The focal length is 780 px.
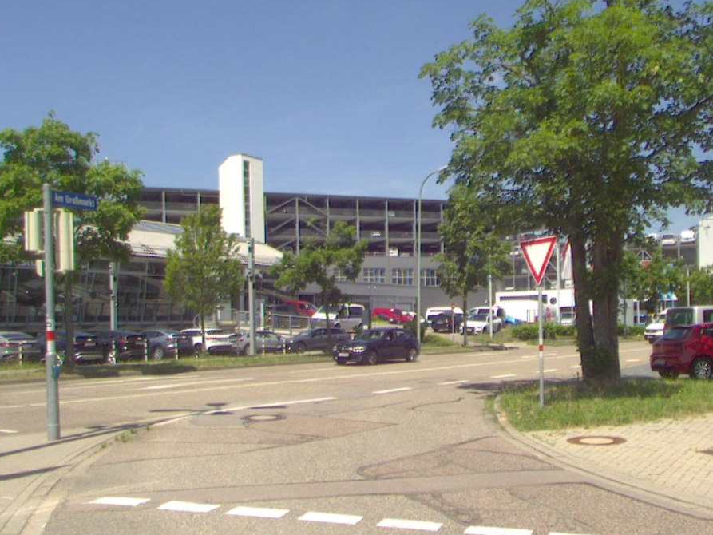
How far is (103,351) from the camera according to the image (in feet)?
111

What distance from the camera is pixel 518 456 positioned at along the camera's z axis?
9566mm

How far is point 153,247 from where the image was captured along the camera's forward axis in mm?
56385

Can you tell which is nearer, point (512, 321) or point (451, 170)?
point (451, 170)

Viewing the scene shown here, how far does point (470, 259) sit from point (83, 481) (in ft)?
119

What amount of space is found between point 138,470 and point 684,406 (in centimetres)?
868

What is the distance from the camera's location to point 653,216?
14.7 meters

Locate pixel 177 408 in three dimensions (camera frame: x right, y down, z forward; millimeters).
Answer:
(-3538, 2681, 15440)

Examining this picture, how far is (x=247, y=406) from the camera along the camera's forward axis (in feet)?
51.0

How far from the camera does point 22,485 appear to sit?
7.82 metres

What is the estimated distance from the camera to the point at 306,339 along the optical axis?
46.4 meters

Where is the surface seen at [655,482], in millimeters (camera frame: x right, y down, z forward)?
(3077, 2123, 7833)

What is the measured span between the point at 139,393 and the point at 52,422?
5882 millimetres

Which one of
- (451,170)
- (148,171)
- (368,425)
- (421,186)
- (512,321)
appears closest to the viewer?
(368,425)

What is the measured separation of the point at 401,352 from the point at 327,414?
59.5ft

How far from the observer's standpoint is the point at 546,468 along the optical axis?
8707 millimetres

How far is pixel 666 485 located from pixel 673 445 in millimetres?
2230

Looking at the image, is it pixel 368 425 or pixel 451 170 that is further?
pixel 451 170

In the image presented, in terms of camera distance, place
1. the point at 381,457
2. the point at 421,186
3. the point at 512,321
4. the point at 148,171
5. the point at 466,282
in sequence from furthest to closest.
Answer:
1. the point at 512,321
2. the point at 466,282
3. the point at 421,186
4. the point at 148,171
5. the point at 381,457

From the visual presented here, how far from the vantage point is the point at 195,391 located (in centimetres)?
1929

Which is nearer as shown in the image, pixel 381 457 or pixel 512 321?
pixel 381 457

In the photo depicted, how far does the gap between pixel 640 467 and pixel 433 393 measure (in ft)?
32.6

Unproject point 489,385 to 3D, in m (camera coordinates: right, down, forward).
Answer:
(3.55, 3.03, 20.72)
